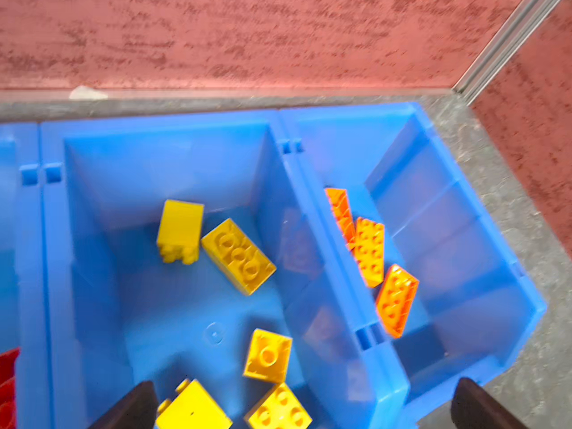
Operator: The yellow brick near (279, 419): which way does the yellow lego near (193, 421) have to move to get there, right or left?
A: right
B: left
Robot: A
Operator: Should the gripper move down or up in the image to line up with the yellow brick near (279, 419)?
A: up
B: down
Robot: B
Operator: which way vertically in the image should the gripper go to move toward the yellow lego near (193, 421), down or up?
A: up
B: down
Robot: B
